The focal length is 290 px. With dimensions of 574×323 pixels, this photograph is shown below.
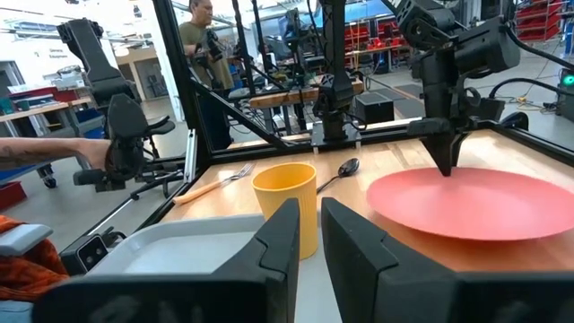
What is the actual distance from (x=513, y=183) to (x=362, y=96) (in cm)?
292.2

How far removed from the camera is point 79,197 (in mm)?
3468

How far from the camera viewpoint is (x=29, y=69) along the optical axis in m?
4.593

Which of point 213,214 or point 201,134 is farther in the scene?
point 201,134

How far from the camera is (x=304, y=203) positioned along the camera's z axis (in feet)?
1.141

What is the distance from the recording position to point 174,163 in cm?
85.5

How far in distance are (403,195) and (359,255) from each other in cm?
43.9

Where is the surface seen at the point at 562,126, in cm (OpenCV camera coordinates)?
(295.7, -36.1, 305.5)

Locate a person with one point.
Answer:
[199, 40]

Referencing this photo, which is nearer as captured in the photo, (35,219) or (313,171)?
(313,171)

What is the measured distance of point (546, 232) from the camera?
0.296m

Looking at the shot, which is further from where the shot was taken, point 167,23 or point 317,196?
point 167,23

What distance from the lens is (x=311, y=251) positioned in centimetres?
38.4

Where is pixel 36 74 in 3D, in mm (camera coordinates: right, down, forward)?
(-4106, -1420, 4672)

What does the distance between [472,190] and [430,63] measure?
8.47 inches

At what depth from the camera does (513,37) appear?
0.404m

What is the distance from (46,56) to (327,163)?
241.82 inches

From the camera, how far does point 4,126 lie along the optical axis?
3.175 meters
